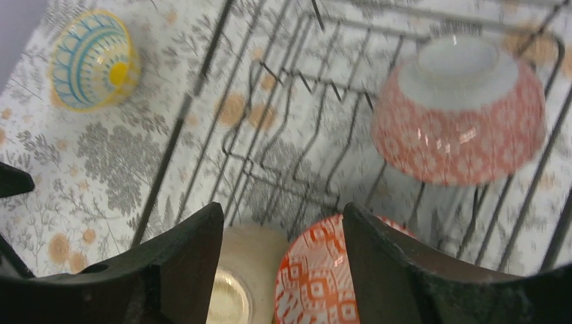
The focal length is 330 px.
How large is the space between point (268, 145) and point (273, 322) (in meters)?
0.174

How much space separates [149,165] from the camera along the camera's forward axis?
0.396m

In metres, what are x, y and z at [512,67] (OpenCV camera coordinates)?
(0.136, -0.056, 0.194)

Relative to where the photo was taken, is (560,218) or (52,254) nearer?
(560,218)

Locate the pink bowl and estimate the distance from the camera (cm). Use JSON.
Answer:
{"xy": [459, 109], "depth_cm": 19.1}

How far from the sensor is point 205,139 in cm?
37.5

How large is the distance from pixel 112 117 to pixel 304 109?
10.34 inches

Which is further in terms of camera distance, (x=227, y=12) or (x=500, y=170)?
(x=227, y=12)

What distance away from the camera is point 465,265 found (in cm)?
7.6

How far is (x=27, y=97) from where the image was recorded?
48.7 centimetres

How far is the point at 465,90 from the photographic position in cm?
19.1

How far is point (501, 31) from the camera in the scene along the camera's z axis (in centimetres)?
28.9

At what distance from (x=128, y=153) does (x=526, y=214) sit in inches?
16.83

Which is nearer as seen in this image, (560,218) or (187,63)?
(560,218)

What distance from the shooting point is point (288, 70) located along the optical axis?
0.352 meters

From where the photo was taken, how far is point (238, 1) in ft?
1.259

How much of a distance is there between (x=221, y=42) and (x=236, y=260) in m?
0.258

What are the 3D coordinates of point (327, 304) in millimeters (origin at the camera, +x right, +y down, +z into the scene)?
(35, 119, 267)
